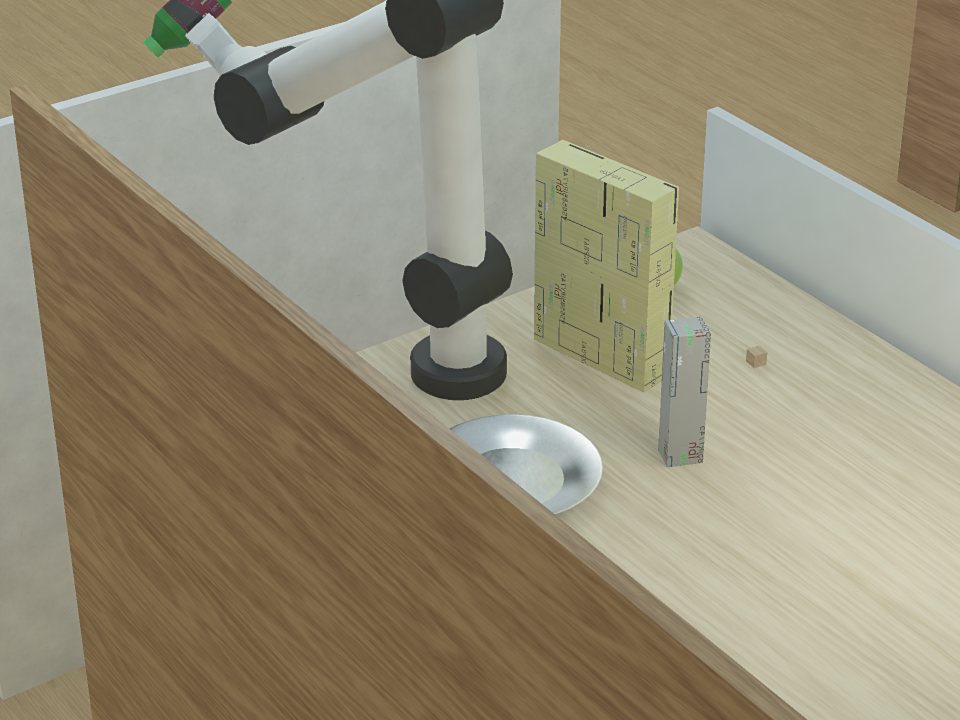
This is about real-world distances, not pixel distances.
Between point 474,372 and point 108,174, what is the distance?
2.281ft

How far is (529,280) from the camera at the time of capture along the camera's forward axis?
3.618m

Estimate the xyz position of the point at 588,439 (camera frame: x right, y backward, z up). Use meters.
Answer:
(0.136, -2.745, -0.100)

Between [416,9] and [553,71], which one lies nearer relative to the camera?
[416,9]

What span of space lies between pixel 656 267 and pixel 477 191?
0.820 ft

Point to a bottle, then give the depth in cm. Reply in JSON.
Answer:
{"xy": [174, 29], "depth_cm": 294.9}

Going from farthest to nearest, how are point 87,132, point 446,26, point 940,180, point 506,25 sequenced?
point 940,180, point 506,25, point 87,132, point 446,26

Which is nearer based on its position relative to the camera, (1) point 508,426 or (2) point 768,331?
(1) point 508,426

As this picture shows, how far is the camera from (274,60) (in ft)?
9.107

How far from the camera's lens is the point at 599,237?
9.227 ft

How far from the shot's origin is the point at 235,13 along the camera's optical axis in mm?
5539

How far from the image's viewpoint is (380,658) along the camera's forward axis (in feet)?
6.990

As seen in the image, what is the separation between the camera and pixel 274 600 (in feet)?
7.578

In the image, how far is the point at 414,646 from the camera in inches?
80.99

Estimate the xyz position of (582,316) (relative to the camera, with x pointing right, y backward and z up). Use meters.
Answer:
(0.136, -2.897, 0.058)

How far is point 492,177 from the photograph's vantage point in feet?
11.368

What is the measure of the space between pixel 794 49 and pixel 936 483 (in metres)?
2.804

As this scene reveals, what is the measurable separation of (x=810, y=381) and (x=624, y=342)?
0.842 ft
